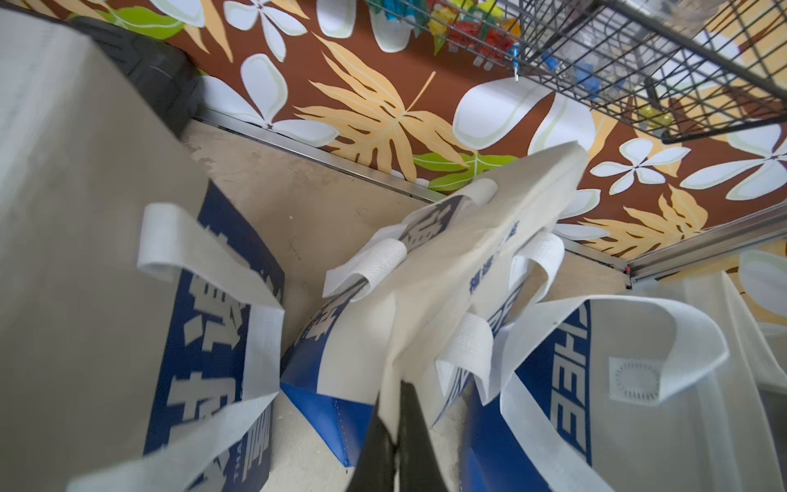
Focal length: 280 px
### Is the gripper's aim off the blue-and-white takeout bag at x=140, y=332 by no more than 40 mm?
no

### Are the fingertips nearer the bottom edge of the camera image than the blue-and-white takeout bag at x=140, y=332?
yes

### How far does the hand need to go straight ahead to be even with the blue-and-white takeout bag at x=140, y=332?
21 mm

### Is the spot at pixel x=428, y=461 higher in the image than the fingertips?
no

